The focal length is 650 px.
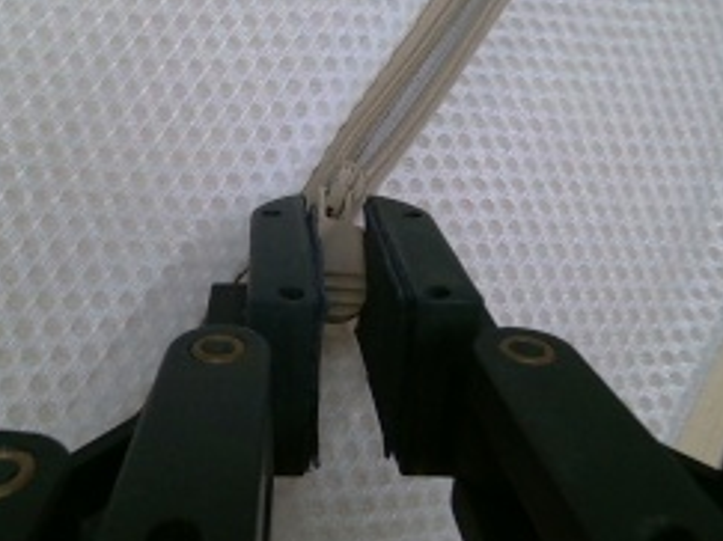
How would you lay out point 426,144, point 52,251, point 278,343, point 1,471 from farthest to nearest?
1. point 426,144
2. point 52,251
3. point 278,343
4. point 1,471

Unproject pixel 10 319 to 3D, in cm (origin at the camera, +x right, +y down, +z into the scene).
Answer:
(-5.8, 0.8, 10.2)

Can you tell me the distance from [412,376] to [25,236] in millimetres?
70

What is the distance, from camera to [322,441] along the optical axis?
0.114m

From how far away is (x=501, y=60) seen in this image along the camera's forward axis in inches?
5.38

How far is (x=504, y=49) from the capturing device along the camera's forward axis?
5.41 inches

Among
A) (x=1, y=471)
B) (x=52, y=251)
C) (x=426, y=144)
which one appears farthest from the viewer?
(x=426, y=144)

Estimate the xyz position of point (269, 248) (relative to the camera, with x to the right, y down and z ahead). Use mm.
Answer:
(-13, -3, 86)

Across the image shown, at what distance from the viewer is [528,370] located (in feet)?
0.231

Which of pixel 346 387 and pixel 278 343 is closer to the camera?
pixel 278 343

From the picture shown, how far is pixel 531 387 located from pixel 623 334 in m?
0.074

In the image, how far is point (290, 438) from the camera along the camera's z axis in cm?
7.6

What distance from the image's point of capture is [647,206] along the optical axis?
5.51 inches

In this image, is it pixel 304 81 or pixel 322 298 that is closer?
pixel 322 298

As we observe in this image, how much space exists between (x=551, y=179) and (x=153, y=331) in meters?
0.084

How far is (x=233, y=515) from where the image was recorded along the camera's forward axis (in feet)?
0.163

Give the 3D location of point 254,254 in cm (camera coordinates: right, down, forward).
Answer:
(-1.4, -0.2, 8.4)

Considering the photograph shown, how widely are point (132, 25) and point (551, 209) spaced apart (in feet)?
0.292

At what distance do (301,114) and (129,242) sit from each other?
4.0 centimetres

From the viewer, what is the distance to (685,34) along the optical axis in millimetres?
151

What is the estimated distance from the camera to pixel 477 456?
0.075 meters
